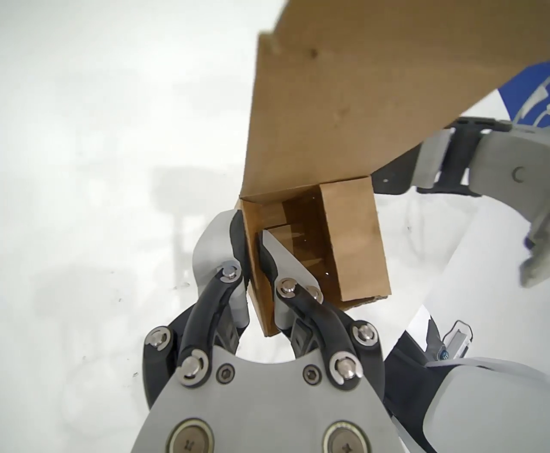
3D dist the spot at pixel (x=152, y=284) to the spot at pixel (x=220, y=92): 17.8 centimeters
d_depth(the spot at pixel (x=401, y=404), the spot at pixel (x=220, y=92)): 15.8 centimeters
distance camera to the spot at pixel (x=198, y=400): 5.2 centimeters
